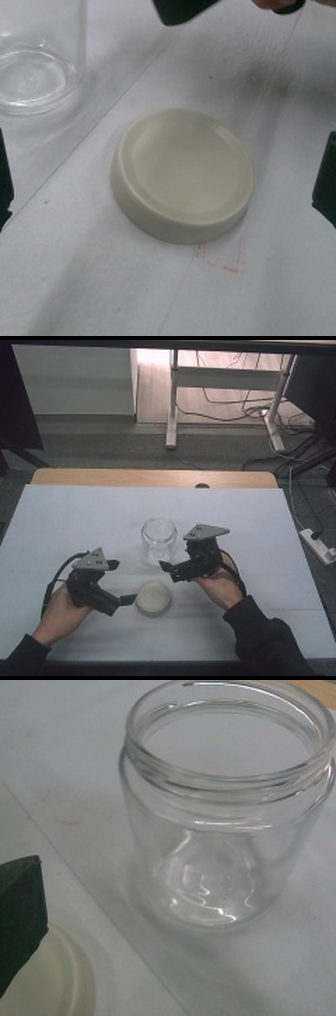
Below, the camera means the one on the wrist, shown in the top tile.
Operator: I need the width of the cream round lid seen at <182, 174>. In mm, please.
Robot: 80 mm.
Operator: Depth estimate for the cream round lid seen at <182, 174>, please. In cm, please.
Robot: 17.0 cm.
